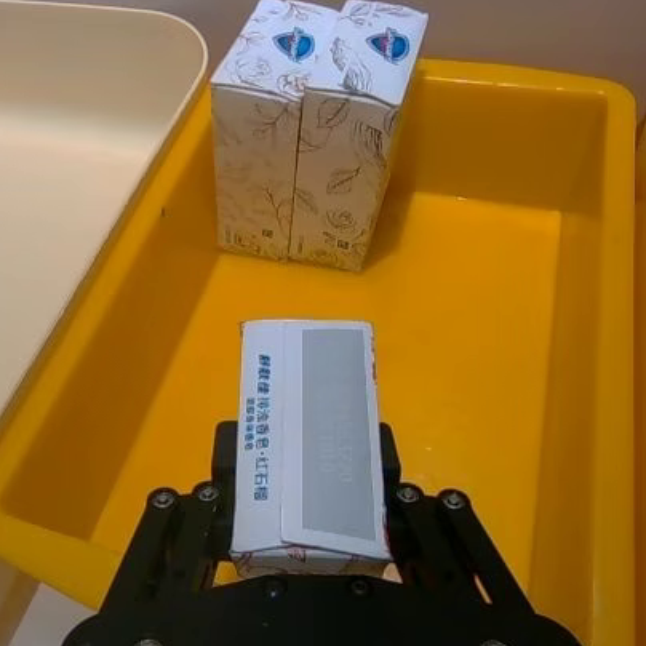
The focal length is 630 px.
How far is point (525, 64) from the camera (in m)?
0.275
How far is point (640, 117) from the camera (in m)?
0.267
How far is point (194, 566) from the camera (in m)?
0.133
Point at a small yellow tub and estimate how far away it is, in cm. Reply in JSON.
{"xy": [494, 283], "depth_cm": 28.9}
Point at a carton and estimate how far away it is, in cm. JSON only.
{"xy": [355, 88], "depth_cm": 22.0}
